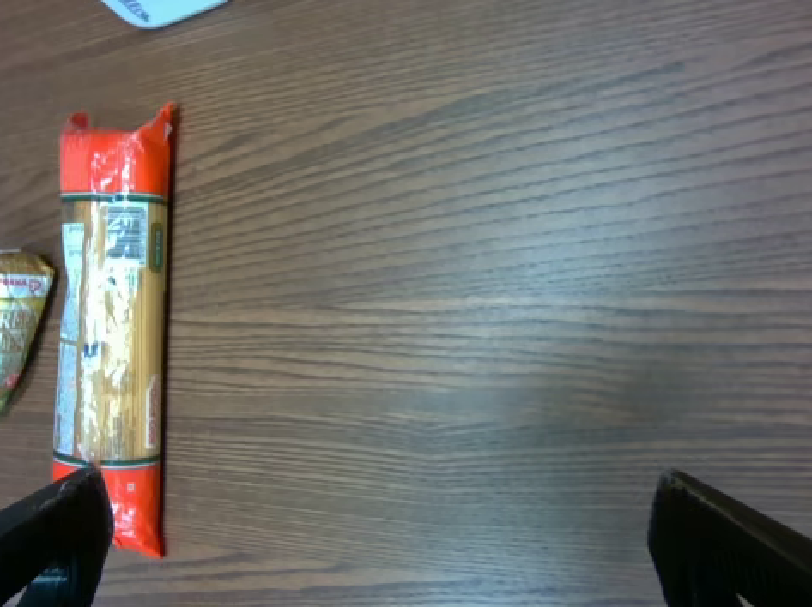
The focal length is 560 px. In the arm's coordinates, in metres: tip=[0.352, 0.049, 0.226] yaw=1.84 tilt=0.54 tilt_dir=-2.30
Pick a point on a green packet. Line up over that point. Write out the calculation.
Green packet: at (2, 278)
Where the gripper would land: (507, 363)
Error right in the picture ≈ -0.353 m
Error up in the picture ≈ 0.052 m
Picture right, in the arm's axes = (cos(yaw), sin(yaw)) = (cos(1.84), sin(1.84)) = (-0.266, 0.964)
Picture up, in the arm's axes = (-sin(yaw), cos(yaw)) = (-0.964, -0.266)
Move = error right * picture right + error up * picture up = -0.353 * (-0.266, 0.964) + 0.052 * (-0.964, -0.266) = (0.044, -0.354) m
New position = tip + move = (0.352, 0.049) + (0.044, -0.354) = (0.396, -0.305) m
Length of the move = sqrt(0.044^2 + (-0.354)^2) = 0.357 m
Lined up before the move (within 0.02 m)? 0.357 >= 0.02, so no
